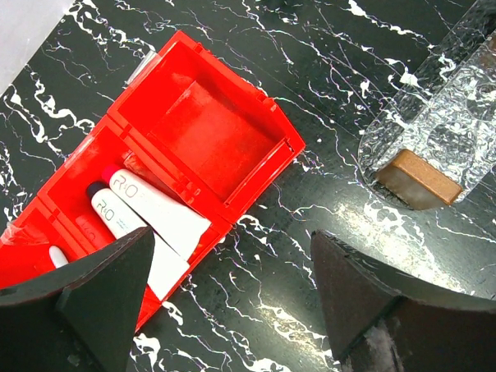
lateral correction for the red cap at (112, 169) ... Left
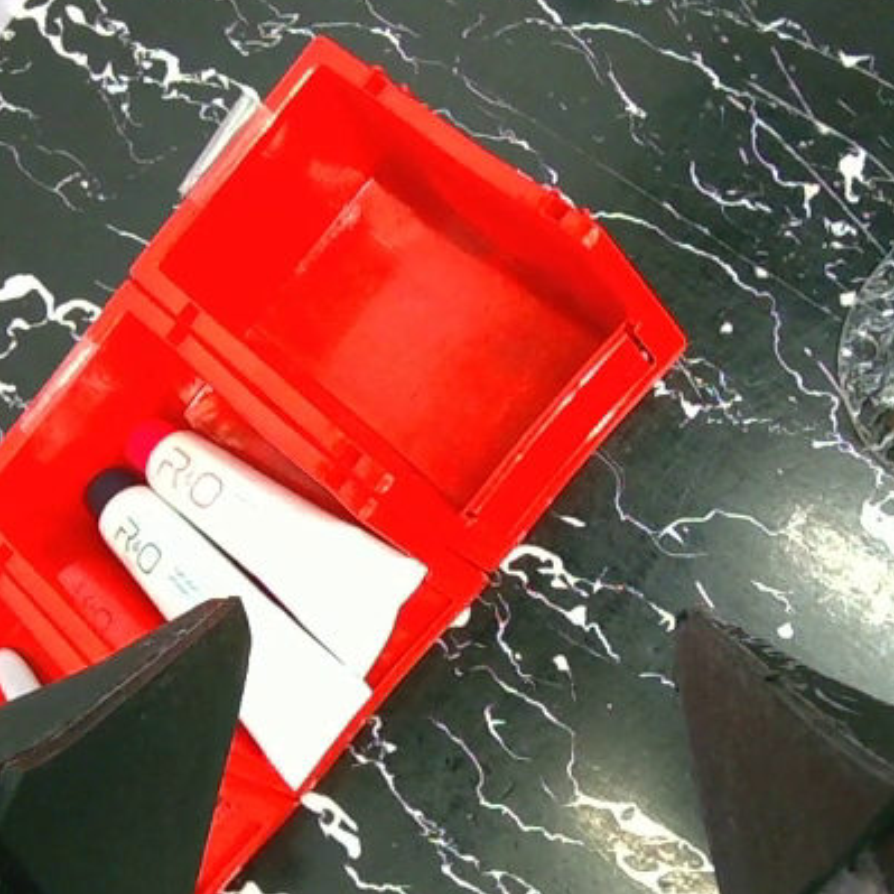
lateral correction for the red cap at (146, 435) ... Left
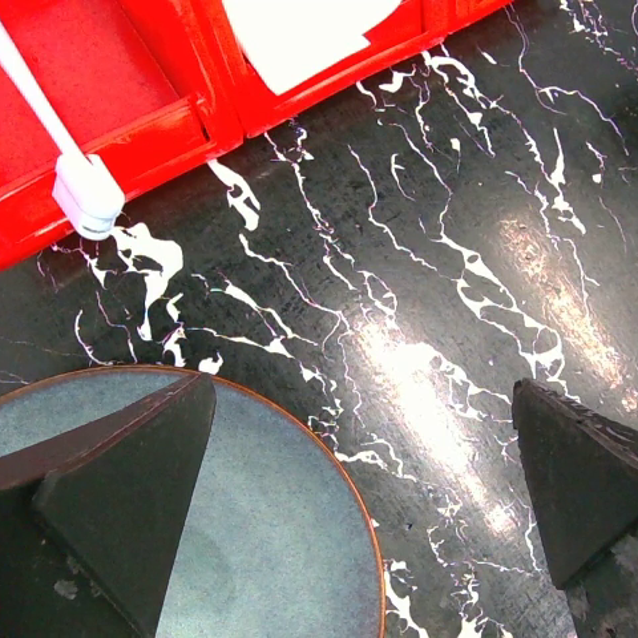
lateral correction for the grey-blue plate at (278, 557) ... Left
